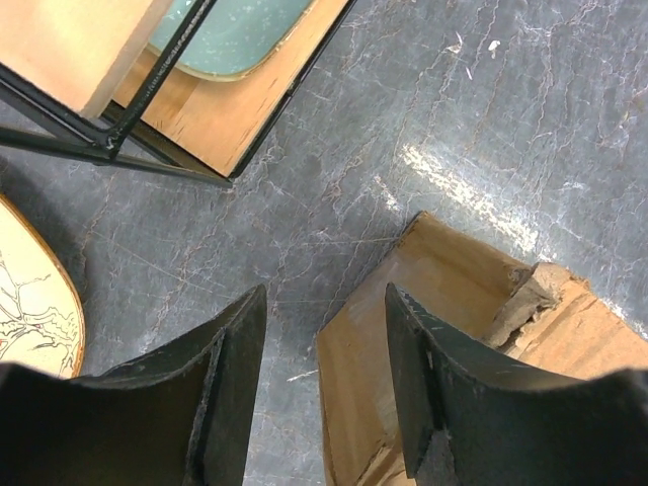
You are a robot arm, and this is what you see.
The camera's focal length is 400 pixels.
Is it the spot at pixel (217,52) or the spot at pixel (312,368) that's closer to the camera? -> the spot at pixel (217,52)
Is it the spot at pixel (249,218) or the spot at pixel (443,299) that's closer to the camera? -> the spot at pixel (443,299)
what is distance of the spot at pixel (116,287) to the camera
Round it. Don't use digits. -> twenty-five centimetres
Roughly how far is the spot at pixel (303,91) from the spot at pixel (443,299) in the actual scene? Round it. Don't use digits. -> fifteen centimetres
